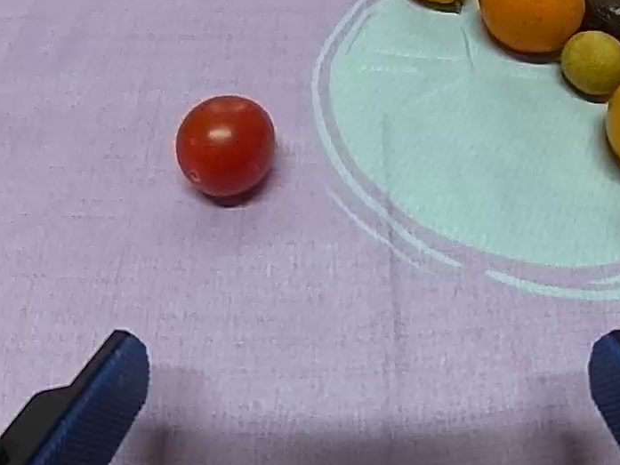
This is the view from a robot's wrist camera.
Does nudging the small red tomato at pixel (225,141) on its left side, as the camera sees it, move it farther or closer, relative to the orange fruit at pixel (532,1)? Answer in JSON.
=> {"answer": "closer"}
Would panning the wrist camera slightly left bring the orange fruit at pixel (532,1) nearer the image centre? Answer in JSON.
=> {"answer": "no"}
